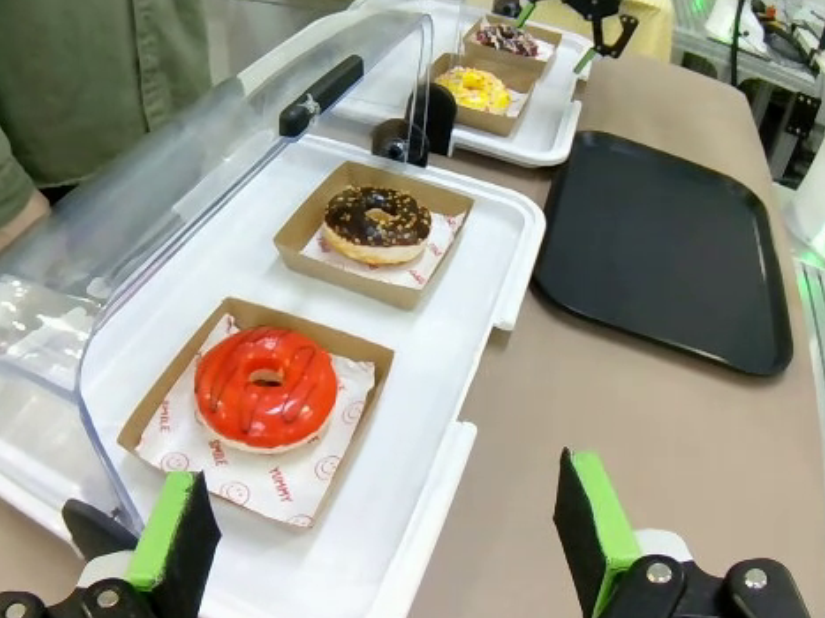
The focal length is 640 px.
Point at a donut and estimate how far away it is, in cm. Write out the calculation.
Pixel: (267, 387)
Opposite edges: (195, 376), (332, 403)
Size in the image = sqrt((332 - 195)^2 + (403 - 376)^2) = 140 px
Physical size: about 9.0 cm
Depth = focal length * physical size / size in the image = 640 * 9.0 / 140 = 41.1 cm
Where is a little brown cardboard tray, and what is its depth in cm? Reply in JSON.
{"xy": [444, 202], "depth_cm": 58.6}
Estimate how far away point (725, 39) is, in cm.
121.4
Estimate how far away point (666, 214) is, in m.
0.63
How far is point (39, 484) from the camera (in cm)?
34.4
